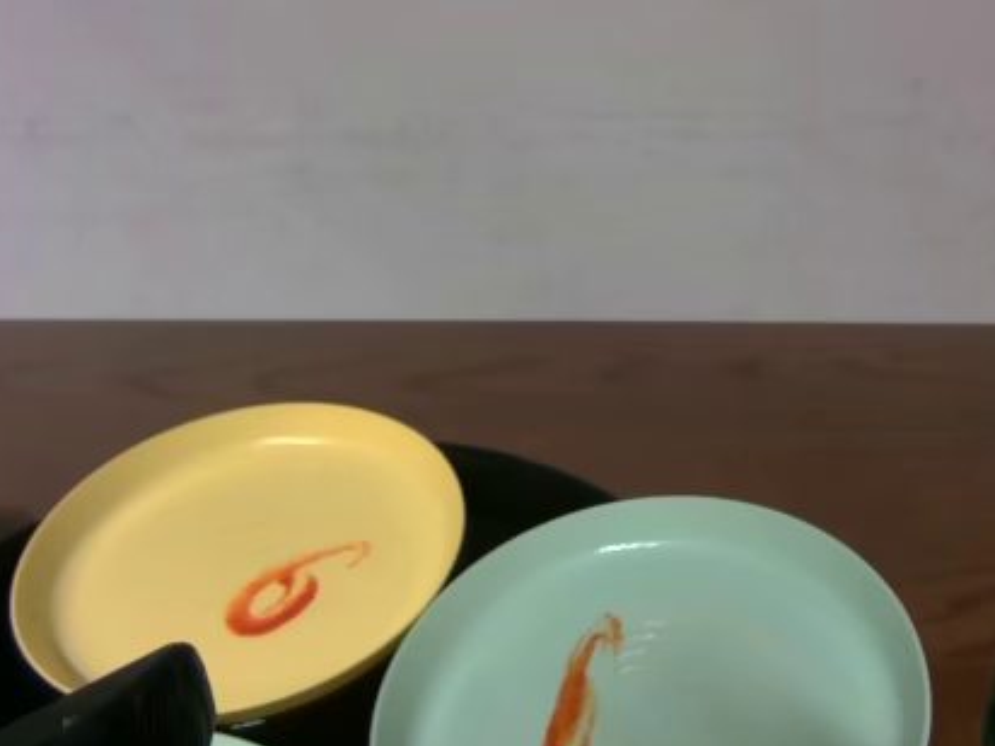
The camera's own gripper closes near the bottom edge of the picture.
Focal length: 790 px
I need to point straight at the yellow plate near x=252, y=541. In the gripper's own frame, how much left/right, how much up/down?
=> It's 6.1 in to the left and 4.9 in down in the gripper's frame.
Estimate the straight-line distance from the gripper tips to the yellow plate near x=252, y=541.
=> The yellow plate near x=252, y=541 is 12.1 in away.
